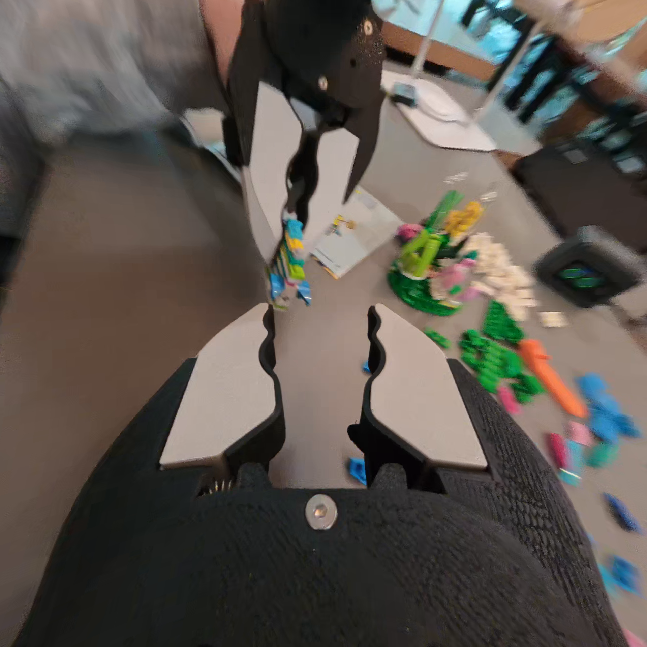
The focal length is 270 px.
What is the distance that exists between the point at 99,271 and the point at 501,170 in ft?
1.872

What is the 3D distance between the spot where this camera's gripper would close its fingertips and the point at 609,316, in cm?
39.5

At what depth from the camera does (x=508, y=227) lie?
369mm

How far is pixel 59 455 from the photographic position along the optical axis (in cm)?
13.7

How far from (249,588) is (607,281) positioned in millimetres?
411

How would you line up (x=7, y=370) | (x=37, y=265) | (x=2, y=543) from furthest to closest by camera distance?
1. (x=37, y=265)
2. (x=7, y=370)
3. (x=2, y=543)

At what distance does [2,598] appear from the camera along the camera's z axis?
0.365 ft

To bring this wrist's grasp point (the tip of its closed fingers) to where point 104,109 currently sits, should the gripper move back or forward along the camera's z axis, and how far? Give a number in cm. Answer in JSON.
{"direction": "forward", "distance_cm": 6.8}

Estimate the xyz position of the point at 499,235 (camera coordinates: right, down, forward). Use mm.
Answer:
(229, -115, 354)

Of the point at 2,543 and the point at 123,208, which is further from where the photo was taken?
the point at 123,208

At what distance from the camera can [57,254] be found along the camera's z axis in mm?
183

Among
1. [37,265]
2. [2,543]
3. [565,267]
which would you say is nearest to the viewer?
[2,543]

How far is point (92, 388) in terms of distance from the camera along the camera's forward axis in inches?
6.06

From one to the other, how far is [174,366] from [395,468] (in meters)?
0.156

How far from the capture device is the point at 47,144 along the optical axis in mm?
223

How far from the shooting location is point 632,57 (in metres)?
1.780

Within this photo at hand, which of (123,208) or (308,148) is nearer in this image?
(308,148)

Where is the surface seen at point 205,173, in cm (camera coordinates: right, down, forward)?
(-11.2, -14.2, 25.7)

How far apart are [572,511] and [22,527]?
0.204 metres

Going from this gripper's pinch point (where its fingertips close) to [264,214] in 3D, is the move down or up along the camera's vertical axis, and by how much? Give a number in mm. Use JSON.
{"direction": "up", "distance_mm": 55}

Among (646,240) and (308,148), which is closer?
(308,148)

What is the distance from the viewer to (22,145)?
0.219m

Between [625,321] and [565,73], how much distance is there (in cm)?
207.3

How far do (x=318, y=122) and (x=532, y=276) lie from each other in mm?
306

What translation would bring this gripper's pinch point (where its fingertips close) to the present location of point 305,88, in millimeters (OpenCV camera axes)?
(-10, -123, 7)

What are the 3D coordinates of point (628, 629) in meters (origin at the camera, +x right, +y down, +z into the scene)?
(0.188, 0.188, 0.167)

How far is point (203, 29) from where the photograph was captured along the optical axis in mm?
179
